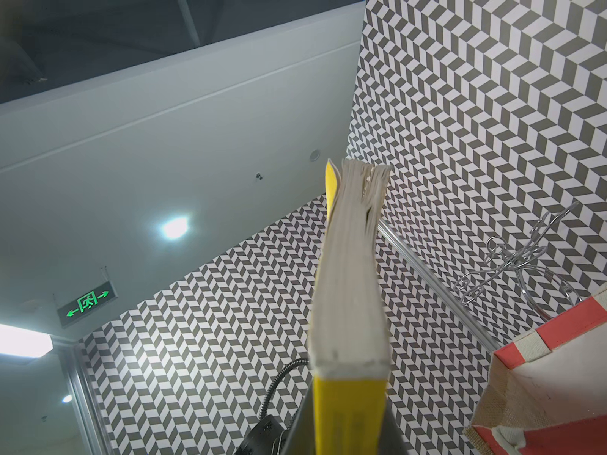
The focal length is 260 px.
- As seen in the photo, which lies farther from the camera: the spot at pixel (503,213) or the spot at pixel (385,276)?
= spot at pixel (385,276)
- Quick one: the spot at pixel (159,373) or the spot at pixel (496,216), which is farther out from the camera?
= spot at pixel (159,373)
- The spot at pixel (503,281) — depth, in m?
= 0.637
